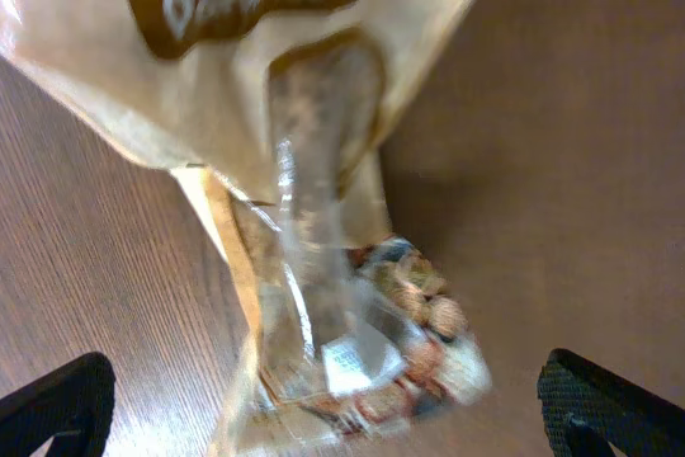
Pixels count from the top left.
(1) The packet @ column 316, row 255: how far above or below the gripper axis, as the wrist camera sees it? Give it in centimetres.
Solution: 0.1 cm up
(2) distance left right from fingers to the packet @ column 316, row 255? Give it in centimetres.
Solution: 0.8 cm left
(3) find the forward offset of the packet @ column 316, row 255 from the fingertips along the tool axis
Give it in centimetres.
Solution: 5.4 cm
